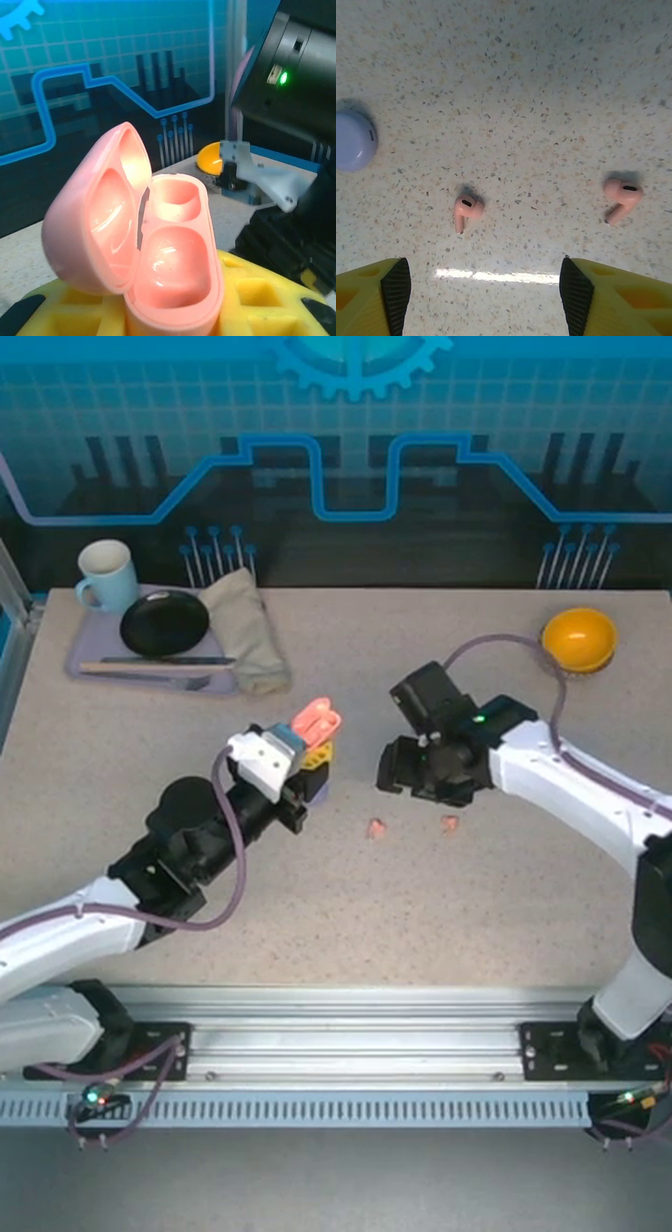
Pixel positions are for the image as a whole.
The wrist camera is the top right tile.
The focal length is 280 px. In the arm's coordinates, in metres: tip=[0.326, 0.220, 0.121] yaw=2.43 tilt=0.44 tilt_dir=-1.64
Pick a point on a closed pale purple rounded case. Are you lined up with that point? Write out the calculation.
Closed pale purple rounded case: at (347, 140)
Where the gripper would land: (524, 202)
Offset right in the picture ≈ -0.132 m
Offset up in the picture ≈ 0.046 m
Picture right, in the arm's axes = (cos(yaw), sin(yaw)) = (cos(2.43), sin(2.43)) = (-0.757, 0.653)
Picture up, in the arm's axes = (-sin(yaw), cos(yaw)) = (-0.653, -0.757)
Move = offset right · picture right + offset up · picture up = -0.132 · (-0.757, 0.653) + 0.046 · (-0.653, -0.757) = (0.070, -0.121) m
Goal = tip + move = (0.326, 0.220) + (0.070, -0.121) = (0.396, 0.099) m
Distance to move = √(0.070² + (-0.121)²) = 0.140 m
Lined up (within 0.02 m)? 0.140 ≥ 0.02, so no
